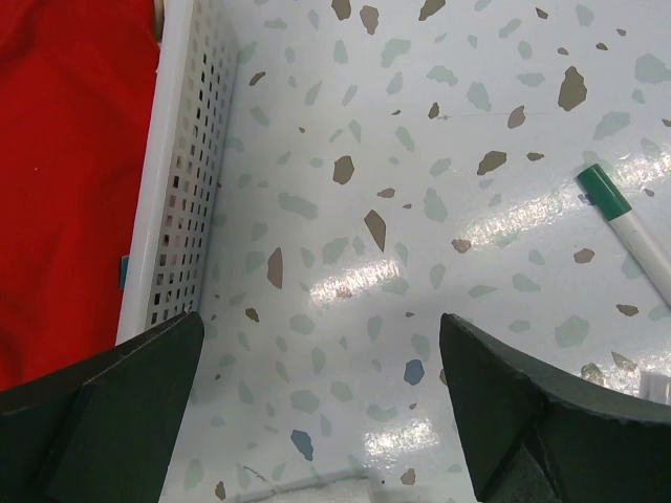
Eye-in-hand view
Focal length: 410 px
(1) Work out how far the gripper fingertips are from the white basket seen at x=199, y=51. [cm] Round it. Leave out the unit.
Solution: 17
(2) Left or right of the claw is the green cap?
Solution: right
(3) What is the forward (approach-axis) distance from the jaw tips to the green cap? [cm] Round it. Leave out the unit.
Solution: 9
